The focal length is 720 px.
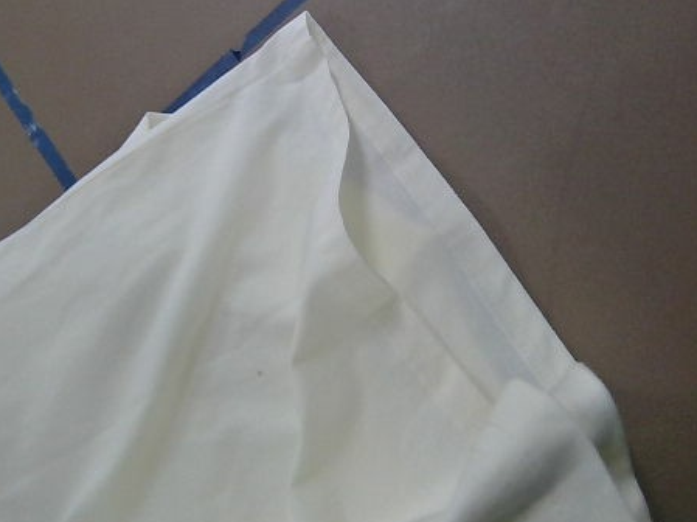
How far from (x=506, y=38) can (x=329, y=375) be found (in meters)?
0.194

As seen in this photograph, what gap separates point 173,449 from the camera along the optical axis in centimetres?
37.6

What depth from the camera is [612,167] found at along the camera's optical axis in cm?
33.5

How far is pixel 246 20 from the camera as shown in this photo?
41.6 centimetres

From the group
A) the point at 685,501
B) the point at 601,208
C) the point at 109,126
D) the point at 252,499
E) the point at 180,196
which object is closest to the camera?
the point at 685,501

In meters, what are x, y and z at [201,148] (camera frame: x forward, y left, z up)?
(0.400, 0.082, 0.063)

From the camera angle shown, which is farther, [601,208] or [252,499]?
[252,499]

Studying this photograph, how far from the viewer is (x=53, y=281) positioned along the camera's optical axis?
41.6 cm

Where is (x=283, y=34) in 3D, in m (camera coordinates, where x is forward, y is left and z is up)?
(0.398, 0.037, 0.127)

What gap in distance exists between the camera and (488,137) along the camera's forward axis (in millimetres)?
356

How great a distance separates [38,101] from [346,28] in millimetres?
203

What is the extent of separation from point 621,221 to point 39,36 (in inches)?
14.70

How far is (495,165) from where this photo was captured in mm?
352

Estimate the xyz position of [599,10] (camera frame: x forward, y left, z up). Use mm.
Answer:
(351, -126, 126)

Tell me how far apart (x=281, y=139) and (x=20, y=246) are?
0.558 feet

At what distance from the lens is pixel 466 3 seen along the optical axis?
1.225 feet

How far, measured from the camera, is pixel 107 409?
0.391m

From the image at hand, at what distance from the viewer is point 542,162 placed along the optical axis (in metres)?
0.345

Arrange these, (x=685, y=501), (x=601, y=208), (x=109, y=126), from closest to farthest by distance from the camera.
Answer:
(x=685, y=501) → (x=601, y=208) → (x=109, y=126)

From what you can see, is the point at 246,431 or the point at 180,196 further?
the point at 180,196

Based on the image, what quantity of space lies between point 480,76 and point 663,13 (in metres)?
0.093

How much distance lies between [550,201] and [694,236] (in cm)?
6.5

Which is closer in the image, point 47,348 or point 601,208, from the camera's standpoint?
point 601,208
